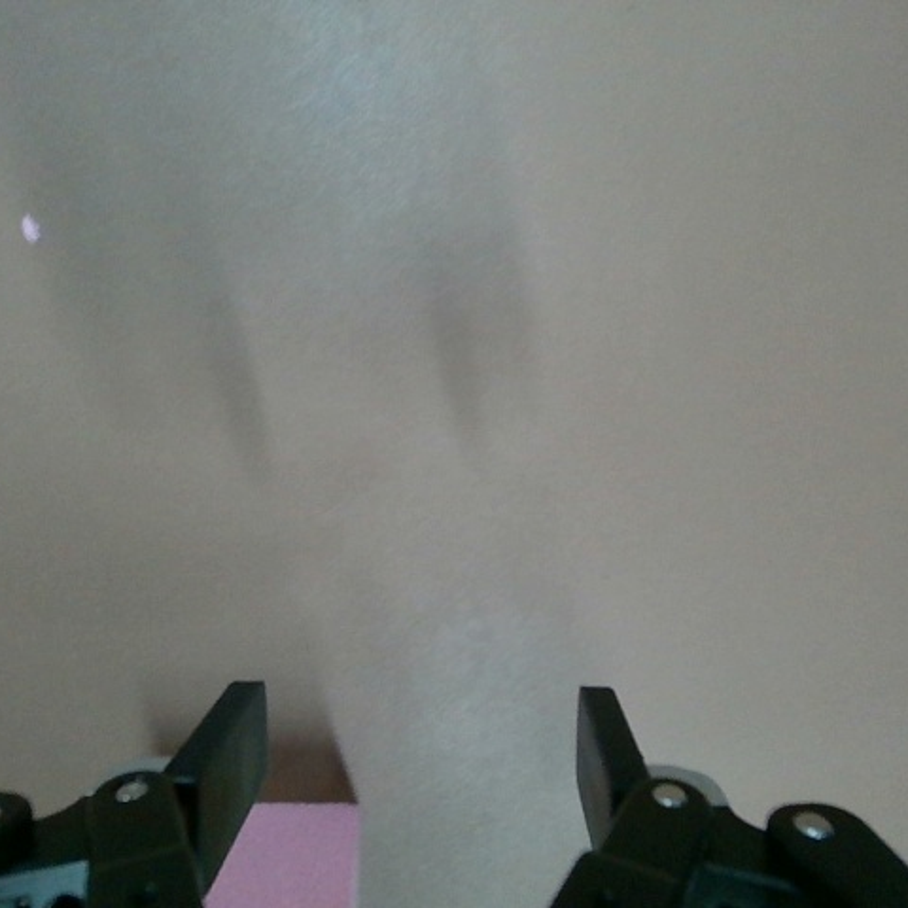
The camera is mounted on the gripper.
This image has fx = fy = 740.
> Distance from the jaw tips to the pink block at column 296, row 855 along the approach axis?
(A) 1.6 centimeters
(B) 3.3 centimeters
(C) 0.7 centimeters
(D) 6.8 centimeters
(D) 6.8 centimeters
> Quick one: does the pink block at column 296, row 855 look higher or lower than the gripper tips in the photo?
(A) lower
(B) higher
(A) lower
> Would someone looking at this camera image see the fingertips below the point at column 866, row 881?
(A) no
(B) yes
(A) no
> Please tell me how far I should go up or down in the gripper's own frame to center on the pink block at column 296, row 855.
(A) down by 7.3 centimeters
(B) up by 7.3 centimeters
(A) down by 7.3 centimeters
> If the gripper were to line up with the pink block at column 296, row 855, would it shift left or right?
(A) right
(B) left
(B) left
